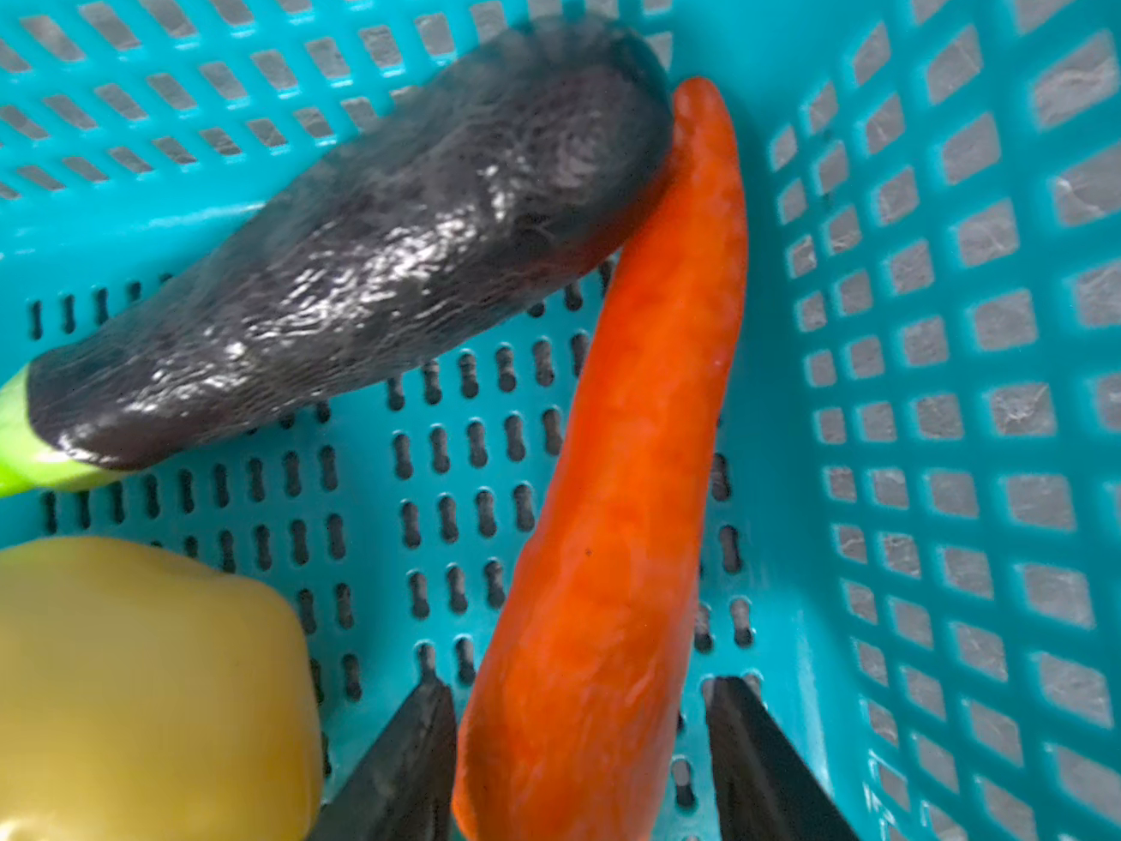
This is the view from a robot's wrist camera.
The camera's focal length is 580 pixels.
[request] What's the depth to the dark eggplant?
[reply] The camera is 10.1 centimeters from the dark eggplant.
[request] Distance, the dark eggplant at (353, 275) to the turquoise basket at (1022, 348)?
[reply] Estimated: 10.0 centimeters.
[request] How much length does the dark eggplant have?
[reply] Estimated 14.4 centimeters.
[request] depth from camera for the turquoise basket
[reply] Depth: 7.0 centimeters.
